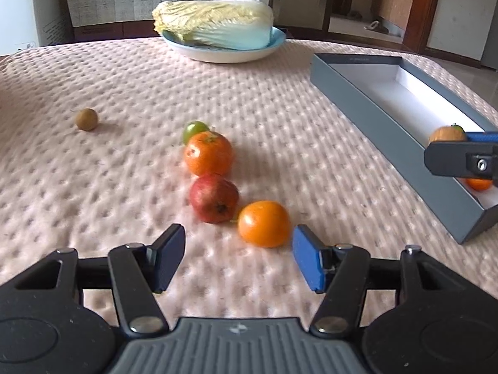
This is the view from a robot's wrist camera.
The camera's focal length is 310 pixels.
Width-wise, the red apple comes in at 3.5 cm.
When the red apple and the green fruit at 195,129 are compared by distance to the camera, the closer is the red apple.
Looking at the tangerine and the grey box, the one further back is the grey box.
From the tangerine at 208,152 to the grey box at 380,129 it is 17.6 cm.
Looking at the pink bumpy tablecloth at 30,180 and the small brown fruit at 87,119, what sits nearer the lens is the pink bumpy tablecloth.
